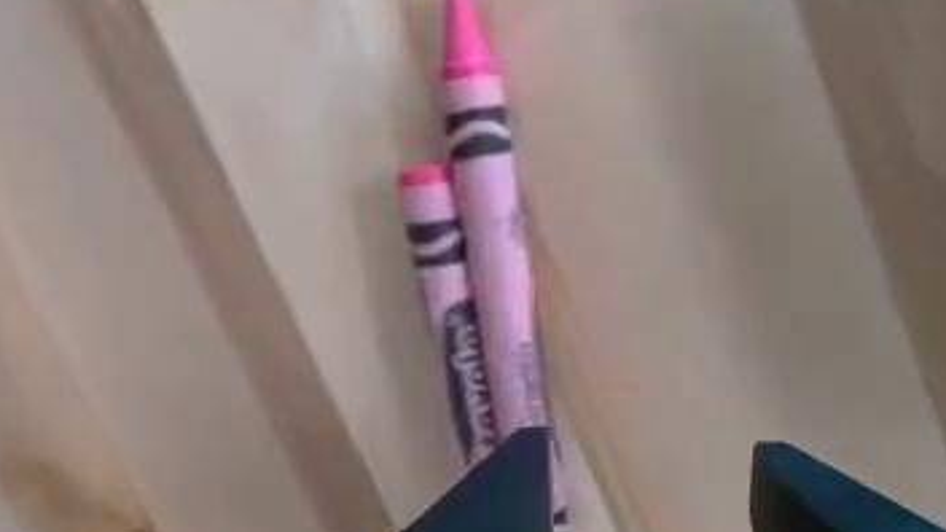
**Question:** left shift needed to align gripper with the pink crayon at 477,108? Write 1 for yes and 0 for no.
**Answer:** 1

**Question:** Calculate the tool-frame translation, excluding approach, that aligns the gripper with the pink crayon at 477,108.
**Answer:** 0.027 m to the left, 0.041 m up

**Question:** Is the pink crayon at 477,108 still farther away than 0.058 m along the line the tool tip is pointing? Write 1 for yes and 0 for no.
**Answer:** 0

